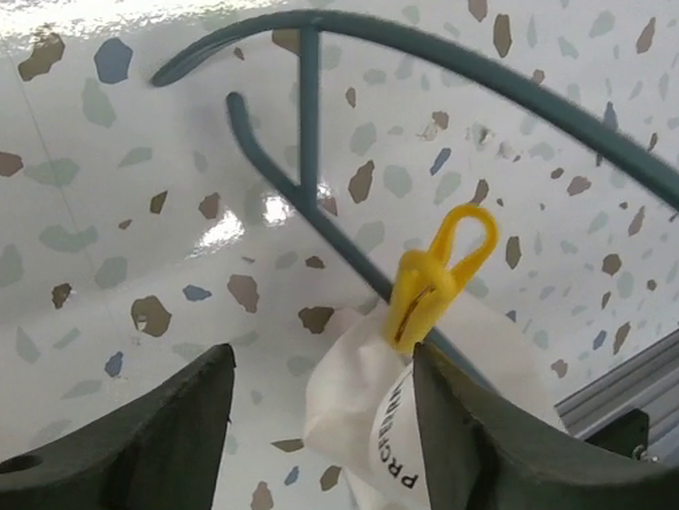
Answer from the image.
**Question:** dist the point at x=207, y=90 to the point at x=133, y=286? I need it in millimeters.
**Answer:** Approx. 84 millimeters

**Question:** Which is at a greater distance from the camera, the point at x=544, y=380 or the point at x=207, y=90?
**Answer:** The point at x=544, y=380

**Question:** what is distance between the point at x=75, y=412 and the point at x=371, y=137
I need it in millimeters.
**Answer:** Approx. 174 millimeters

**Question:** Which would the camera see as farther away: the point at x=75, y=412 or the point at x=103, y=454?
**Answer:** The point at x=75, y=412

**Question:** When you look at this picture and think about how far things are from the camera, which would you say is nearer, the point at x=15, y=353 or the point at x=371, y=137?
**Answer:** The point at x=15, y=353

